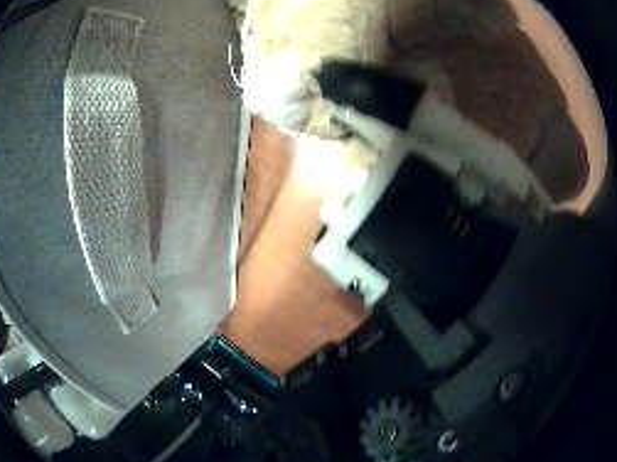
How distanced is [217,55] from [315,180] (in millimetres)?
96

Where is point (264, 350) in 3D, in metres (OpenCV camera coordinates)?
(-0.051, 0.155, 0.212)

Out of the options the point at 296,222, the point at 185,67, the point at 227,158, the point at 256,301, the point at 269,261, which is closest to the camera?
the point at 185,67

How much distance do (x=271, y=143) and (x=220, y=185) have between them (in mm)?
46

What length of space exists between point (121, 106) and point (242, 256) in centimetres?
14.5

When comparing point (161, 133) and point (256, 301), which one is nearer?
point (161, 133)

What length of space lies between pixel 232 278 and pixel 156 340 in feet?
0.292

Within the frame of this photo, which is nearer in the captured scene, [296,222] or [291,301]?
[296,222]

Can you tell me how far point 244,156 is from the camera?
121 mm

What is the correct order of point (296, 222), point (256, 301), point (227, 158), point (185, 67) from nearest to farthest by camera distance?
point (185, 67) → point (227, 158) → point (296, 222) → point (256, 301)

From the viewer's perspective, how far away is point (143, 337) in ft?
0.257

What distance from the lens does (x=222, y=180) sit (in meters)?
0.111

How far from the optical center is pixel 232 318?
0.678 feet

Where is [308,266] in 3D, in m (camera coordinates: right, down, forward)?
(0.000, 0.028, 0.143)

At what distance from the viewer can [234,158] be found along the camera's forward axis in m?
0.116

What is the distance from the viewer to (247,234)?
0.150 meters

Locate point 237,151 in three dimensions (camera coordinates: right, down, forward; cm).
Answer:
(-4.9, -5.6, 11.5)

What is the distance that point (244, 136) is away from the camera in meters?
0.114

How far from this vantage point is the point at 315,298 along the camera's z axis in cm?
15.3

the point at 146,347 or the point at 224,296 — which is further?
the point at 224,296

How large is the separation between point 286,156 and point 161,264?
10.3 centimetres

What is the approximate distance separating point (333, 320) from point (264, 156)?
147 millimetres

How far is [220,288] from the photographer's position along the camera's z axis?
15.3 centimetres
